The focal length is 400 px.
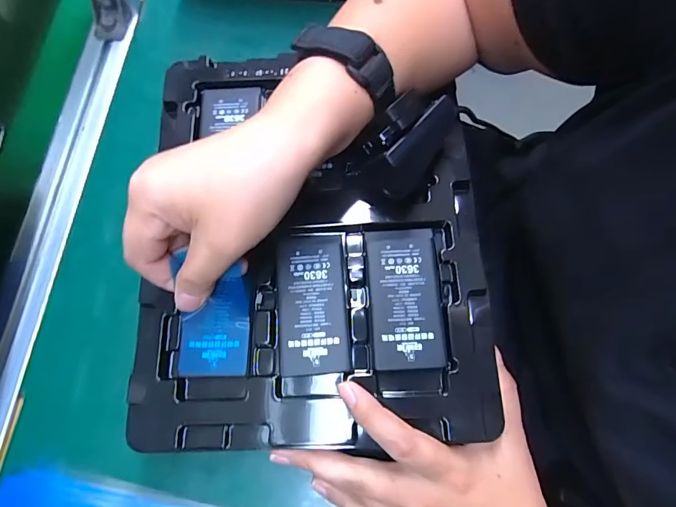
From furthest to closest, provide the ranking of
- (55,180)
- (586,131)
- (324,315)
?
(55,180) > (324,315) > (586,131)

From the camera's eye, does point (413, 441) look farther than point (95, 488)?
No

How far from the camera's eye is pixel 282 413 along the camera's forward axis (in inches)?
9.14

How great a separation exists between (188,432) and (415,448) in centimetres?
13.0

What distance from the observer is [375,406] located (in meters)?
0.222

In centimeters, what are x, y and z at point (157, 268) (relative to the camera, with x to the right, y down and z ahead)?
(-9.8, 0.8, 22.0)

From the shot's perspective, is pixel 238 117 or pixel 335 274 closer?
pixel 335 274

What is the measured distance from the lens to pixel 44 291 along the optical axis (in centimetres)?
32.1

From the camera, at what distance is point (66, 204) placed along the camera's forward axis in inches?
13.54

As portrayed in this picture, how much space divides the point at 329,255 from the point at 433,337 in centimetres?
8.3

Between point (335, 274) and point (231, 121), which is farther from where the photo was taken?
point (231, 121)

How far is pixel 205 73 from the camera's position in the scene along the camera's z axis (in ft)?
1.013

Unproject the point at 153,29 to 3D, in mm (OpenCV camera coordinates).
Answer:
(-179, -217, 392)

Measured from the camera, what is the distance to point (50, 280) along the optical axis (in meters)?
0.323

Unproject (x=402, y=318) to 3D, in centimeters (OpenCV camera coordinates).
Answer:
(4.0, 4.0, 25.1)

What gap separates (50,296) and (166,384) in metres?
0.154

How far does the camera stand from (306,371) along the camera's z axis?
24.5 cm

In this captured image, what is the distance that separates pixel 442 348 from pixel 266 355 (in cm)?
10.9

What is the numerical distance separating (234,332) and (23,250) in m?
0.228

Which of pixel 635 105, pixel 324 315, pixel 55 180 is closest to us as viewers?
pixel 635 105

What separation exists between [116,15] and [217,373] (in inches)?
14.06

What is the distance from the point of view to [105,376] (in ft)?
0.984

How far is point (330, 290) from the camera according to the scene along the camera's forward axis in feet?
0.846
